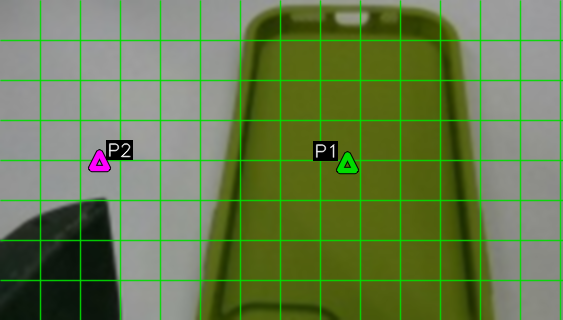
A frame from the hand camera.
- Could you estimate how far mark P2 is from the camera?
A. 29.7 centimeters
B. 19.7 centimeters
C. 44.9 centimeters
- B
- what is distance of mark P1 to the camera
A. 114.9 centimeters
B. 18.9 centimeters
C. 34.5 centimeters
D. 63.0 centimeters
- B
